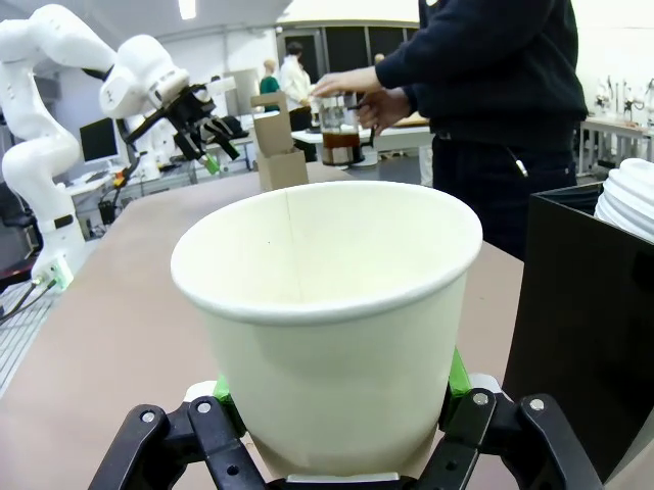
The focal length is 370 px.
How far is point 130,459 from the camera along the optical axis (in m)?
0.077

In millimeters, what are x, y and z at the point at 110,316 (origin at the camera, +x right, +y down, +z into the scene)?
(-260, 77, 394)

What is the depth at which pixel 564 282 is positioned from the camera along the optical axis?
0.544ft

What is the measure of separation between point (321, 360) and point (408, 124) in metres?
2.036

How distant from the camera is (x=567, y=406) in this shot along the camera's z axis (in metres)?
0.169

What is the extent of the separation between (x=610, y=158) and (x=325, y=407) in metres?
5.820

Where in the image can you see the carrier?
[278,147]

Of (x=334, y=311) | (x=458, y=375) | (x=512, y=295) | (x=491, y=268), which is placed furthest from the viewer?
(x=491, y=268)

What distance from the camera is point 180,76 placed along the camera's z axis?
0.616m

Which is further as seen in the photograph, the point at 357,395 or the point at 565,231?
the point at 565,231

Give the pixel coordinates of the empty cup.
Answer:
[327, 307]

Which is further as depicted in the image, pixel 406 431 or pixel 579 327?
pixel 579 327

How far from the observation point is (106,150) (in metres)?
2.755

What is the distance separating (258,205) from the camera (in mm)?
135

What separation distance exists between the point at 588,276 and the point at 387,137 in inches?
71.17

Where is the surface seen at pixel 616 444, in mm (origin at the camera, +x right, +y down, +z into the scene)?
(149, 98, 130)

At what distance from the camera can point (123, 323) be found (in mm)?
379

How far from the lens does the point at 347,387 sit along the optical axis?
0.258 ft

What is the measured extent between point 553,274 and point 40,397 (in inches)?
16.65
